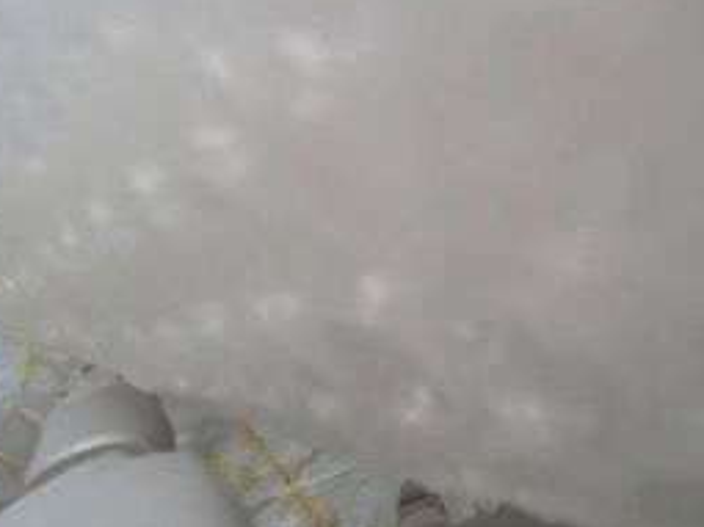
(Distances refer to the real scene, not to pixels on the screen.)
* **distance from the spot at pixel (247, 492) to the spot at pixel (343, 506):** 3 inches.
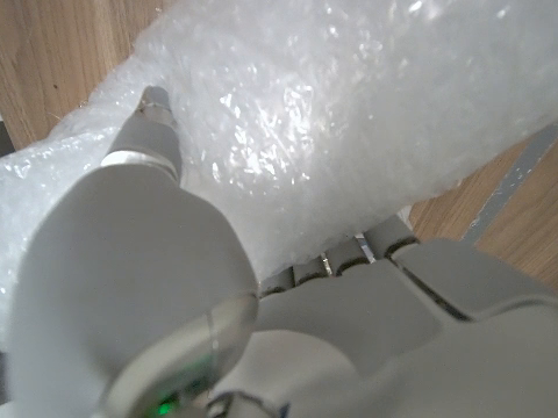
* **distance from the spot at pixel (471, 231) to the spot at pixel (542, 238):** 3 inches.
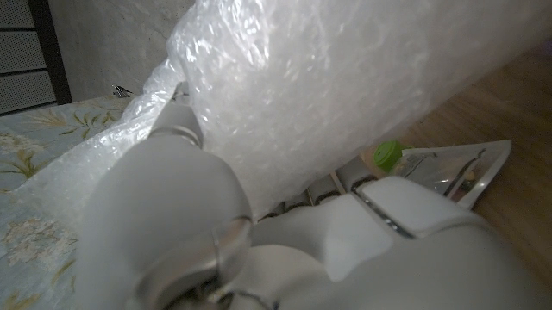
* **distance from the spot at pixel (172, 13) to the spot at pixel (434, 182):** 42 inches.
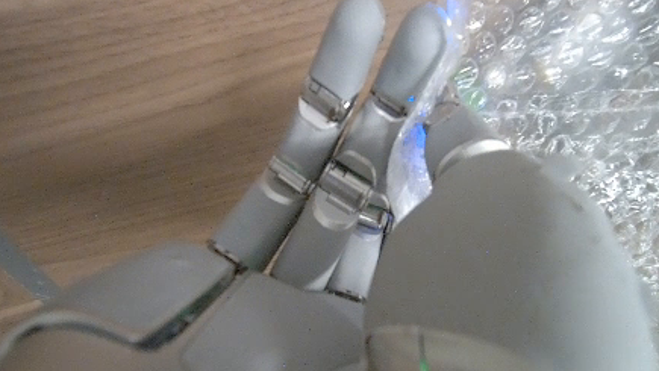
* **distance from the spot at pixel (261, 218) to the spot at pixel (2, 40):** 7 inches.
